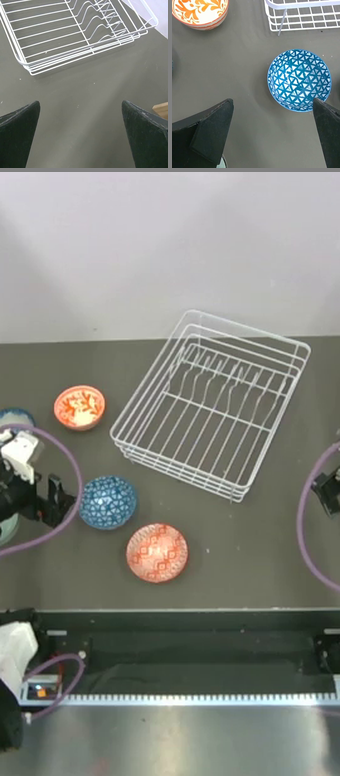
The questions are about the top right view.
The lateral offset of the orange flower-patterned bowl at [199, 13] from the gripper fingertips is 6.7 inches left.
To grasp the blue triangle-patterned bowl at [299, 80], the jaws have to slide right.
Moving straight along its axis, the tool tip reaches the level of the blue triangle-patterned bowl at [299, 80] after 4.6 inches.
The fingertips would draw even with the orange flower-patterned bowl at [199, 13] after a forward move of 9.5 inches.
